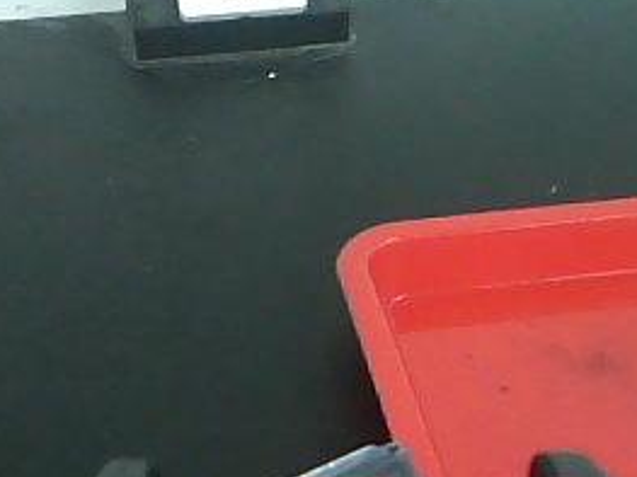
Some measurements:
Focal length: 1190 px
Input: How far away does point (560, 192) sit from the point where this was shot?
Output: The camera is 0.659 meters from point (560, 192).
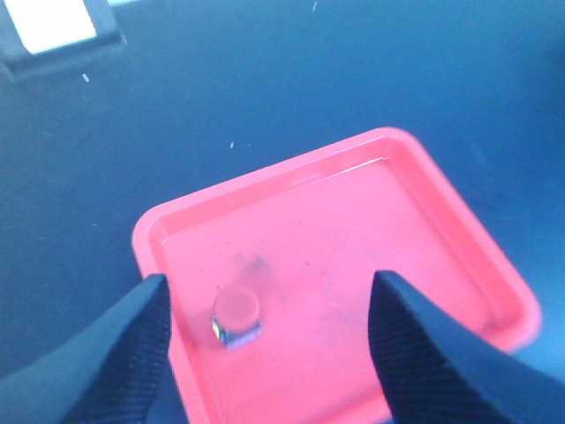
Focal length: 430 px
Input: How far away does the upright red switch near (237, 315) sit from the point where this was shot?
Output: The camera is 0.349 meters from the upright red switch near (237, 315).
